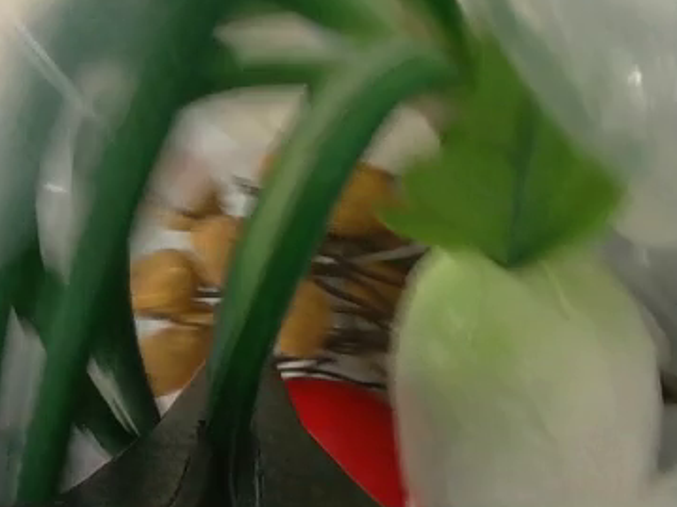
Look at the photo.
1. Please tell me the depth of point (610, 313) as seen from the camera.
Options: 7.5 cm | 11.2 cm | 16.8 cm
16.8 cm
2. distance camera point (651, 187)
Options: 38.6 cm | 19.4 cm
19.4 cm
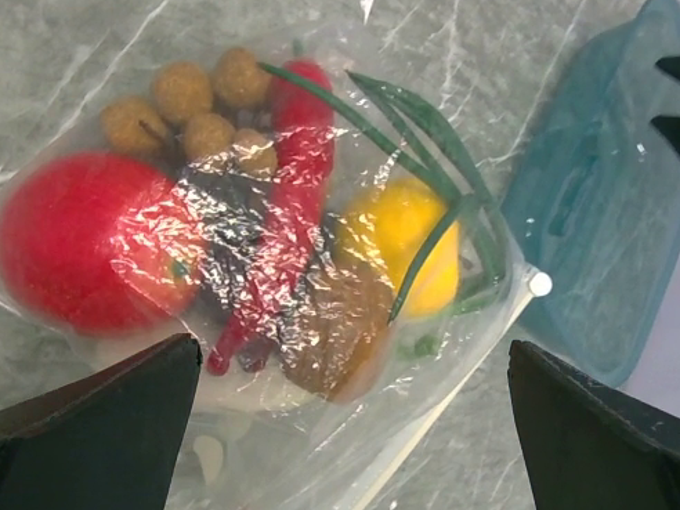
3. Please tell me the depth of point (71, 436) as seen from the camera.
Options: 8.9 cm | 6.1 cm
8.9 cm
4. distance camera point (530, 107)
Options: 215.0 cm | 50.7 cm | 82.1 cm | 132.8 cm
50.7 cm
